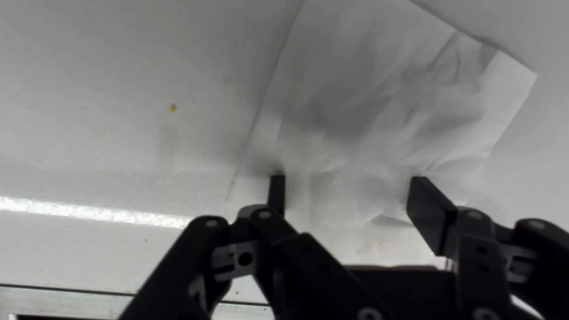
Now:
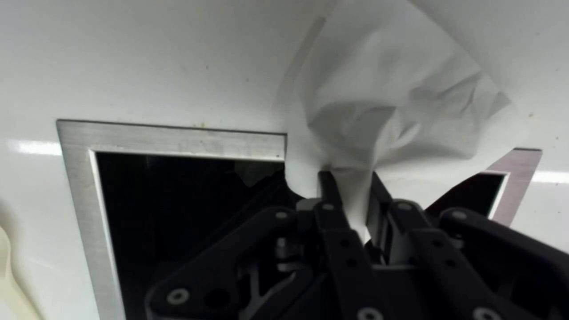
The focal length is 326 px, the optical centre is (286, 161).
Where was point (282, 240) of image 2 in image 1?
on the gripper
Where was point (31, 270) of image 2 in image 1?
out of view
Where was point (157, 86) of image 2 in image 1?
[92, 255]
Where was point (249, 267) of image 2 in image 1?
on the gripper
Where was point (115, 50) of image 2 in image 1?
[50, 223]
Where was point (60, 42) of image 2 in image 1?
out of view
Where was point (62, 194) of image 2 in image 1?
out of view
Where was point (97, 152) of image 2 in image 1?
[18, 315]
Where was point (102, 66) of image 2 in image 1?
[34, 236]
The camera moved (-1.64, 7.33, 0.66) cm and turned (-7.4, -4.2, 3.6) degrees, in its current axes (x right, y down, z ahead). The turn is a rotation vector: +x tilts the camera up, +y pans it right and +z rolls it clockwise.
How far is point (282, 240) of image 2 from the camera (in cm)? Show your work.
Match in image 1: it moves with the camera, so can't triangulate
Depth by eye ~ 11.6 cm
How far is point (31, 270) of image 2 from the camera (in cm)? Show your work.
Match in image 1: out of view, so can't triangulate
Depth by eye ~ 22.8 cm
